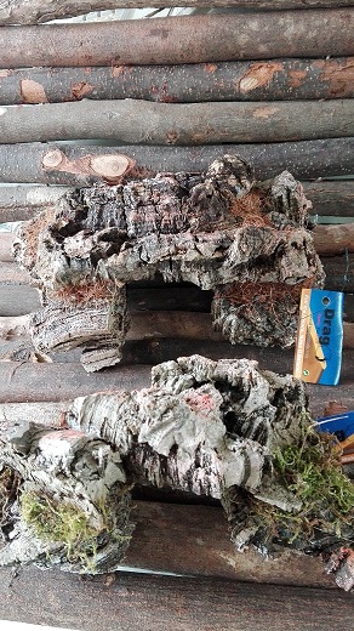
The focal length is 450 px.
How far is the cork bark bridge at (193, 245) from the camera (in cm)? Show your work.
Endpoints: (30, 324), (323, 265)
Actual size ≈ 34.4 cm
Size in pixels = √((323 − 30)² + (324 − 265)²) = 299 px
Depth = focal length × actual size ÷ size in pixels = 450 × 34.4 ÷ 299 = 51.8 cm
